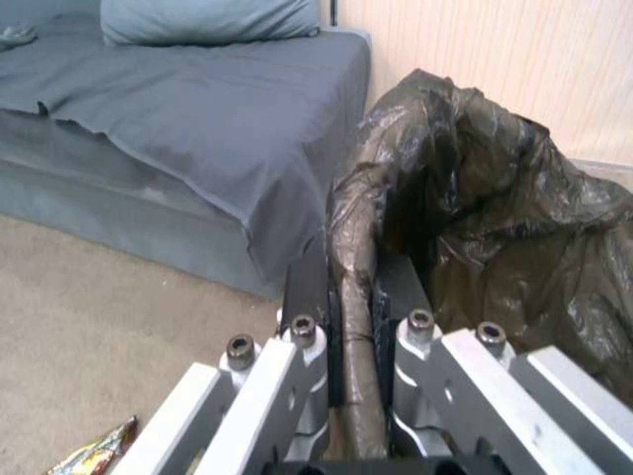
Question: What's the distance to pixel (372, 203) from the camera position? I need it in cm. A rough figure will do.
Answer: About 14 centimeters.

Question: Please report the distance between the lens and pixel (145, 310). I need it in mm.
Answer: About 743 millimeters.

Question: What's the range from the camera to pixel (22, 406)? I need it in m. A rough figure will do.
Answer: About 0.60 meters.

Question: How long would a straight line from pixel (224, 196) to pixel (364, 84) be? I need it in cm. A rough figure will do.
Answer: About 66 centimeters.

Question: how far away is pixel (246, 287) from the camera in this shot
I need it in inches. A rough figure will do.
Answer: About 30 inches.

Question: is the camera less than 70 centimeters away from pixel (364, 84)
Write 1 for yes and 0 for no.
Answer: 0

